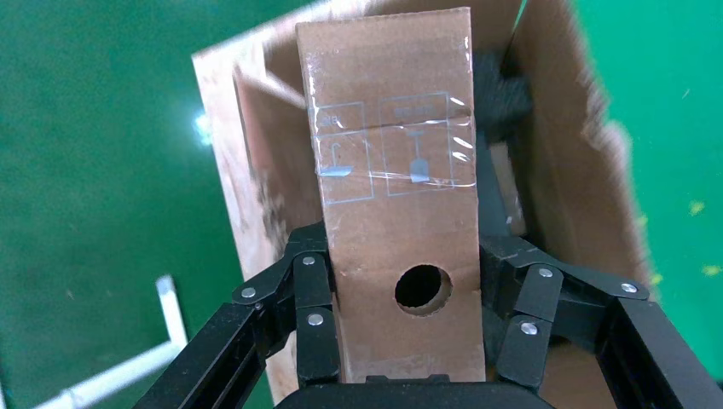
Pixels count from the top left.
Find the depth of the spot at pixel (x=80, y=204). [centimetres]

64 cm from the camera.

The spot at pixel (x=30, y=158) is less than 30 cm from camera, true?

no

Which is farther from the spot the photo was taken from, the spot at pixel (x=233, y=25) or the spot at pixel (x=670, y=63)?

The spot at pixel (x=233, y=25) is farther.

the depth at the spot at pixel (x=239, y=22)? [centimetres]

54 cm or so.

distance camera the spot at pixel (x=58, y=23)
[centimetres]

I'd say 61 cm.

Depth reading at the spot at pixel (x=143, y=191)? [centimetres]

61 cm or so.

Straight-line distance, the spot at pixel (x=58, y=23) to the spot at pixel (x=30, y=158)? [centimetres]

24 cm or so.

